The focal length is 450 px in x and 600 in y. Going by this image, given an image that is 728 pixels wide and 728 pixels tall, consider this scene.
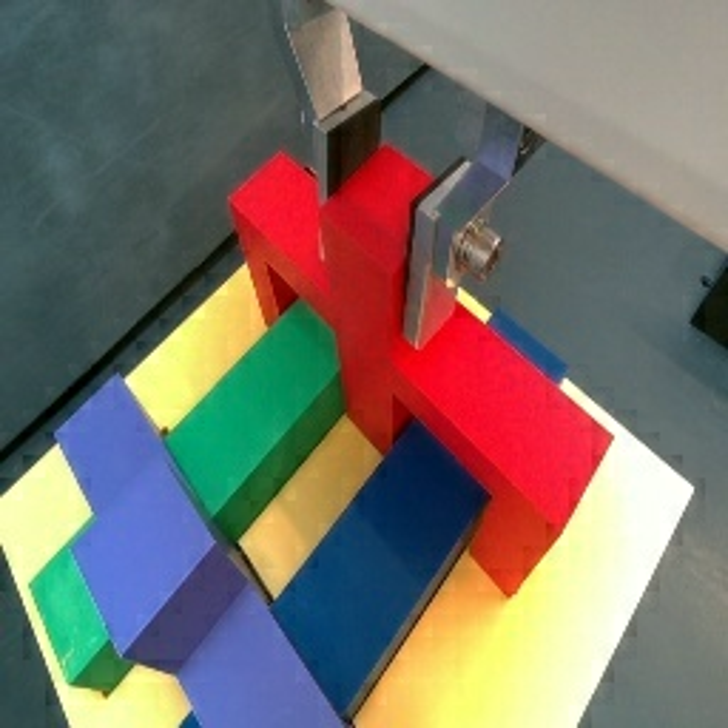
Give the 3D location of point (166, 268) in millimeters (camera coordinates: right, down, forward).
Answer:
(-137, -54, 323)

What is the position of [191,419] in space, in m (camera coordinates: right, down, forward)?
(-0.071, 0.017, 0.192)

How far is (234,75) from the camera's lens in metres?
0.336

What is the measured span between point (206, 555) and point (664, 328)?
295 millimetres

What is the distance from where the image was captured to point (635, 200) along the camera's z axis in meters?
0.332

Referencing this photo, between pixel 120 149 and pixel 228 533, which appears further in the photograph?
pixel 120 149

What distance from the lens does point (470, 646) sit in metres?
0.172

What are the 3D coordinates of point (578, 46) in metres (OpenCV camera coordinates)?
(0.027, -0.029, 0.053)

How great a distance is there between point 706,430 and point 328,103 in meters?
0.260

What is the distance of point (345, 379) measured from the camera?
0.623 feet

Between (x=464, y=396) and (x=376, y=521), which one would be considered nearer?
(x=464, y=396)

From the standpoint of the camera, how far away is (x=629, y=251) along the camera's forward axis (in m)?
0.313

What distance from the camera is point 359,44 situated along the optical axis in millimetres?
383

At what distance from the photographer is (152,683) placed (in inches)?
6.98

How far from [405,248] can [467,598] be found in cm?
11.5

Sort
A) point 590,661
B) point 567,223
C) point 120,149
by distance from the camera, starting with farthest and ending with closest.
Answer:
point 567,223 → point 120,149 → point 590,661

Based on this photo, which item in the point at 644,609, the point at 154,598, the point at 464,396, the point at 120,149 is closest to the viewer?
the point at 154,598

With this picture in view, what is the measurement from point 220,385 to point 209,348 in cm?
5.0

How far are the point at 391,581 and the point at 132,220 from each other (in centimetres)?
26.4

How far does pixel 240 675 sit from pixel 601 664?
0.132m

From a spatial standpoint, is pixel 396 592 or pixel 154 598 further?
pixel 396 592

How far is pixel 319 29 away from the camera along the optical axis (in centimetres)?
11.4

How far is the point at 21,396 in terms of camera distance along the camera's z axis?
287 millimetres
